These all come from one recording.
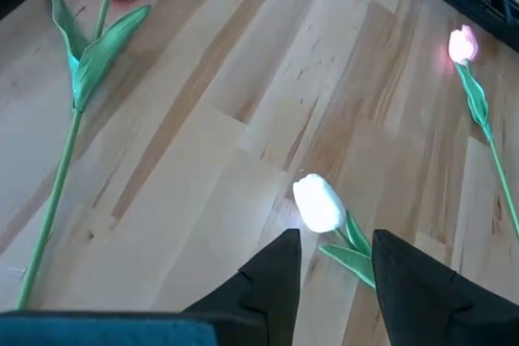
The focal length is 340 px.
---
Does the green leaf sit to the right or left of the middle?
right

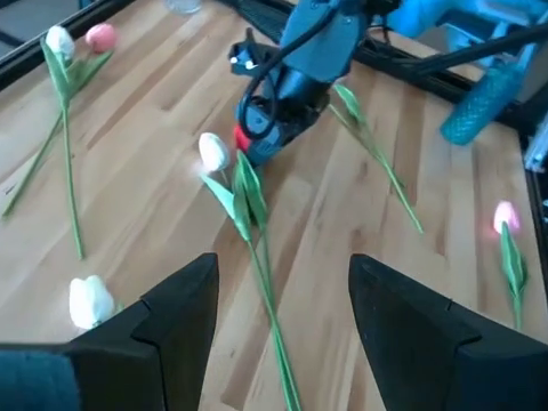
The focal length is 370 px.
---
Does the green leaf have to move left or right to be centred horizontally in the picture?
right

